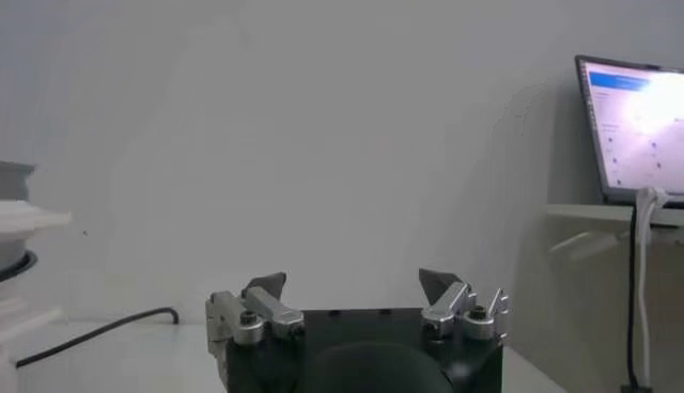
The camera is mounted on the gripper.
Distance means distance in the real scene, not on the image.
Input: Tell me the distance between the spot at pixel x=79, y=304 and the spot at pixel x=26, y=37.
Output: 408 millimetres
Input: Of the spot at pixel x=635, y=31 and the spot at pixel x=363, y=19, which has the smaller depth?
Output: the spot at pixel x=363, y=19
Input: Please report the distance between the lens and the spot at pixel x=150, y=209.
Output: 559 millimetres
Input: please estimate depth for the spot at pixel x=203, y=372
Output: 404 millimetres
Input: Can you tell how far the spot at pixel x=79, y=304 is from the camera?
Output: 552 millimetres
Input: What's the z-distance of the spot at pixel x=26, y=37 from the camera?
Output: 512 millimetres
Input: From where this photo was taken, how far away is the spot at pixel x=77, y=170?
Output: 537 millimetres
